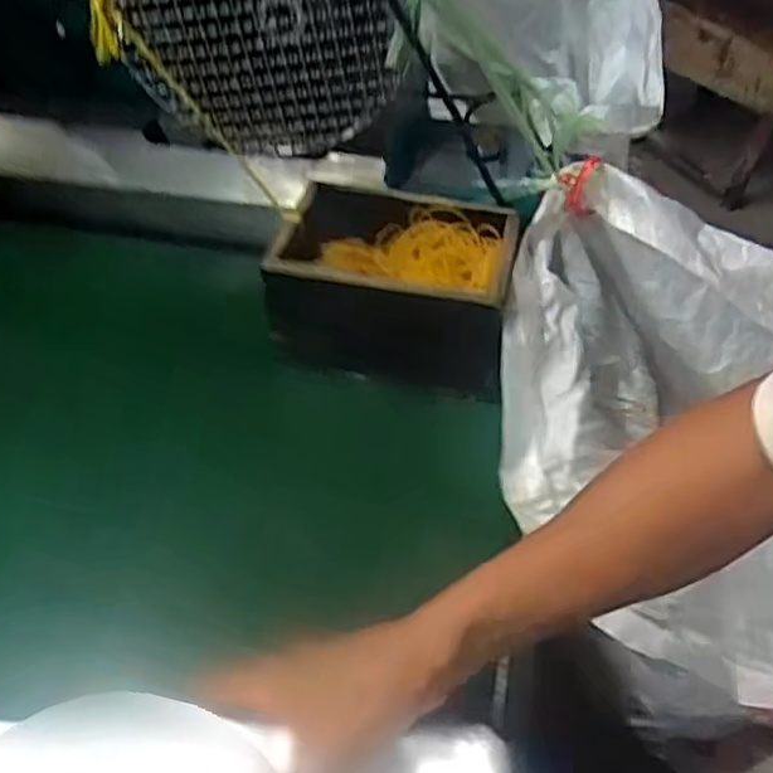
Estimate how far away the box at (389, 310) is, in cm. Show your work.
Edges: (260, 265), (502, 306)
Real span ≈ 19.4 cm
Span in pixels = √((502 − 260)² + (306 − 265)²) = 245 px
Focal length ≈ 780 px
Distance from the camera = focal length × real span ÷ span in pixels = 780 × 19.4 ÷ 245 = 61.8 cm
